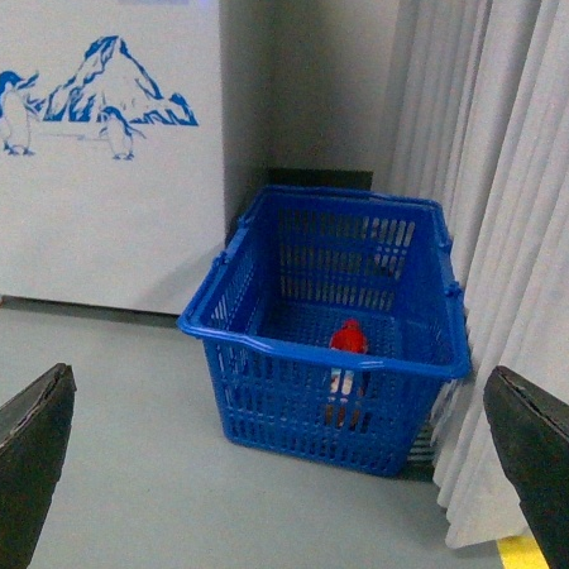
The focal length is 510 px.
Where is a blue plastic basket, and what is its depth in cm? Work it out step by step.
Position in the image: (209, 326)
Endpoints: (196, 291), (469, 353)
Apparent size = sqrt((469 - 196)^2 + (353 - 291)^2) = 280 px
Actual size ≈ 34.5 cm
Distance = focal length * actual size / apparent size = 510 * 34.5 / 280 = 62.8 cm
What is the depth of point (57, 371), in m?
0.095
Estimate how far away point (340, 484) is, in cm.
71.0
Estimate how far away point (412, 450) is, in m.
0.743
